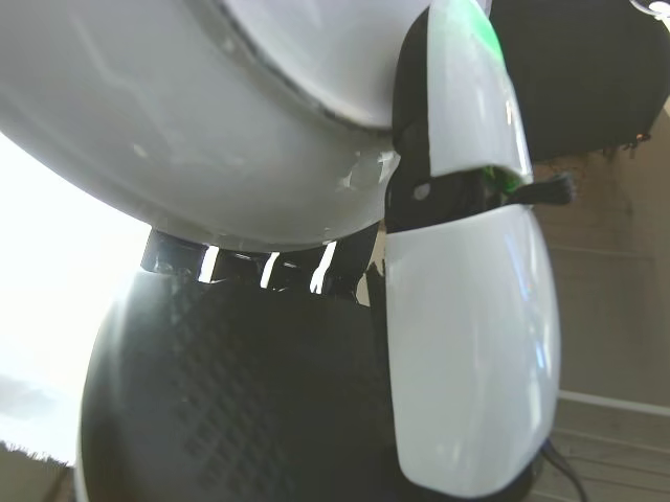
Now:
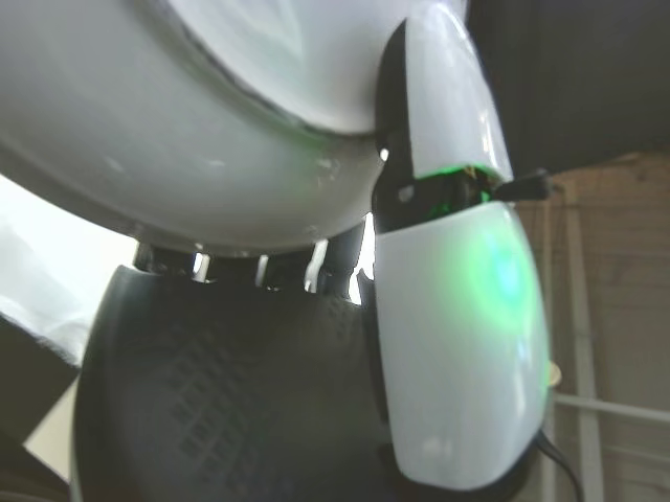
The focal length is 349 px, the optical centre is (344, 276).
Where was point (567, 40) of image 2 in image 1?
[514, 31]
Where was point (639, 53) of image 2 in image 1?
[577, 54]
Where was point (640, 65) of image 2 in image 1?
[576, 66]
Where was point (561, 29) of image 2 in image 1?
[509, 20]
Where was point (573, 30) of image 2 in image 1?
[520, 22]
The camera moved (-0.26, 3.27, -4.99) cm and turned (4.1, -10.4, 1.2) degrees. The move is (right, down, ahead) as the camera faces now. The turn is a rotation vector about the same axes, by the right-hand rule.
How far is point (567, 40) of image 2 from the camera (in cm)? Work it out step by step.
Match in image 1: (514, 31)
Lens distortion: too large to triangulate
Depth by eye ~ 83.2 cm
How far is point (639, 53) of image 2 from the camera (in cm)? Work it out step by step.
Match in image 1: (577, 54)
Lens distortion: too large to triangulate
Depth by eye ~ 84.4 cm
